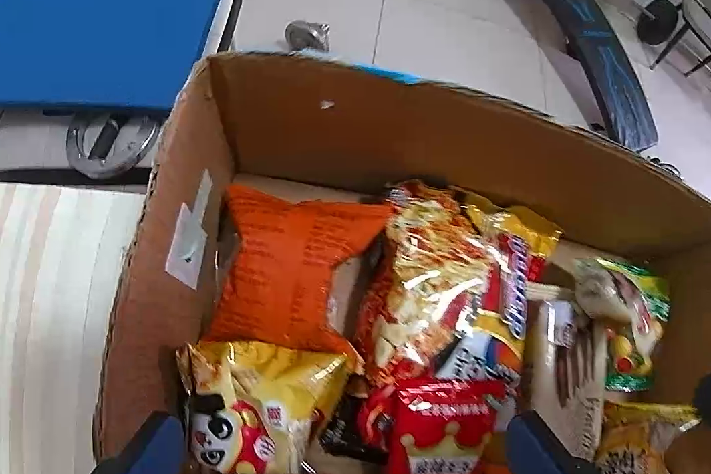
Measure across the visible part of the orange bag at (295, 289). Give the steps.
Actual size ≈ 7.1 cm
Endpoints: (285, 346), (311, 200)
Apparent size = √((311 - 285)² + (346 - 200)²) = 148 px
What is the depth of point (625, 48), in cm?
119.7
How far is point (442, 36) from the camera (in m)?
1.066
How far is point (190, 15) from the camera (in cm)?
44.8
